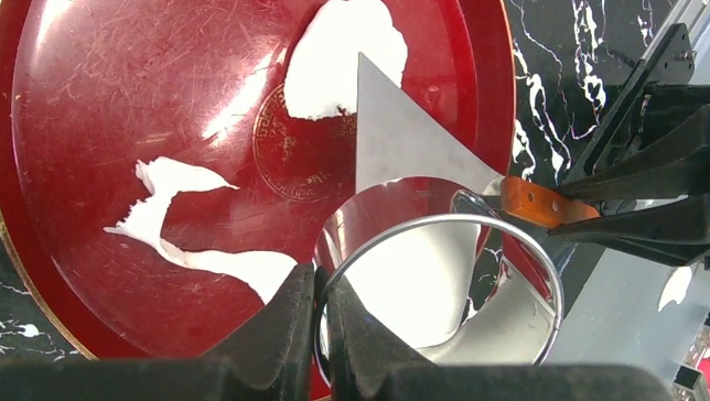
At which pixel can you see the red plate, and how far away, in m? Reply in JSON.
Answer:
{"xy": [110, 62], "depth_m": 0.199}

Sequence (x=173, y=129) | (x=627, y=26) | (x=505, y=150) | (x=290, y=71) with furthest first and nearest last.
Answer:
(x=627, y=26) → (x=505, y=150) → (x=290, y=71) → (x=173, y=129)

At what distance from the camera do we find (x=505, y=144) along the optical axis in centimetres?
33.8

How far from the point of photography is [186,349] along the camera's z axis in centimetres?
24.0

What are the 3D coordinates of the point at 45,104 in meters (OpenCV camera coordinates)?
(-0.126, -0.039, 0.187)

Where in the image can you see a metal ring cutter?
(518, 326)

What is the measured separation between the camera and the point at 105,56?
19.7cm

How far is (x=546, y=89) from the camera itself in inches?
15.65

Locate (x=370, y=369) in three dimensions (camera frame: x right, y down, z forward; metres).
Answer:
(0.002, 0.026, 0.072)

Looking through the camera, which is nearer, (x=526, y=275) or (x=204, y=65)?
(x=526, y=275)

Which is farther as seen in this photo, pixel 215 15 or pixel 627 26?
pixel 627 26

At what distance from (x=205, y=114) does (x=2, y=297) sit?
0.12 metres

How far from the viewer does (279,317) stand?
98 millimetres

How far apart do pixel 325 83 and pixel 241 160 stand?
64mm

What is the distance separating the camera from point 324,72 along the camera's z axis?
260mm

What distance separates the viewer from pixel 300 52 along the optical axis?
0.818 ft

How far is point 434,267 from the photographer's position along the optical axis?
0.15 m

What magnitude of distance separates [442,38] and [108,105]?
207mm

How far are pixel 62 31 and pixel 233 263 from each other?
0.13 meters
